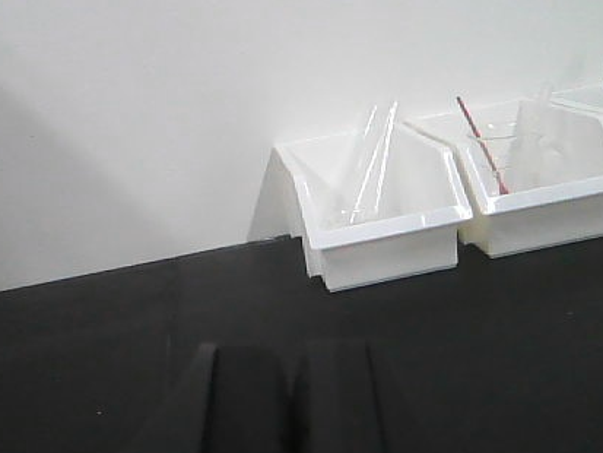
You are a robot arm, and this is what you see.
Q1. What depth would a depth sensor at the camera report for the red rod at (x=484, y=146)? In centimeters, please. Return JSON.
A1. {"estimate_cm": 85.2}

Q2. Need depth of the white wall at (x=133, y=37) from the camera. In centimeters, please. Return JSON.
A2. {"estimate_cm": 79.1}

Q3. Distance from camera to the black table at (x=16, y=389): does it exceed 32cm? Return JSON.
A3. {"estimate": true}

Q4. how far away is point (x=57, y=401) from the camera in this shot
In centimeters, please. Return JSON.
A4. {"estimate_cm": 57.0}

